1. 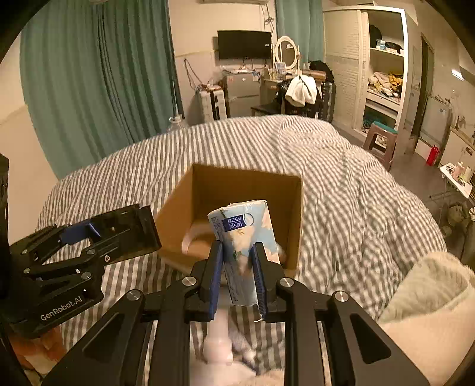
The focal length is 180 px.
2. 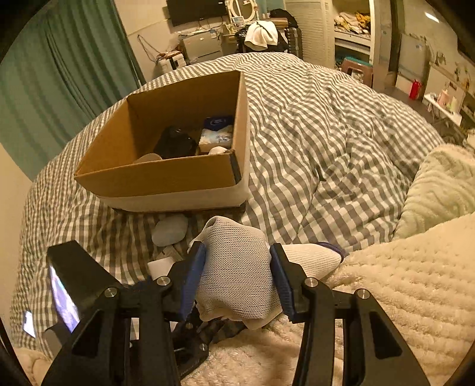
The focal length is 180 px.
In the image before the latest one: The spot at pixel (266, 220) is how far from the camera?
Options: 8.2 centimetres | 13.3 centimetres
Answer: 13.3 centimetres
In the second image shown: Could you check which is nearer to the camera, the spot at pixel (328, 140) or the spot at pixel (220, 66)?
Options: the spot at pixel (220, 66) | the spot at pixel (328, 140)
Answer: the spot at pixel (328, 140)
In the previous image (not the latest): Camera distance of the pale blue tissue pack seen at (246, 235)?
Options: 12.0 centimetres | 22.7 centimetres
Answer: 12.0 centimetres
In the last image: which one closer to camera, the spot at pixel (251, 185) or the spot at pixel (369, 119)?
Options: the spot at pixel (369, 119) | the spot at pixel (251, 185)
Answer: the spot at pixel (251, 185)
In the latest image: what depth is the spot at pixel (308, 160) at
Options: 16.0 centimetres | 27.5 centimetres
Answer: 27.5 centimetres
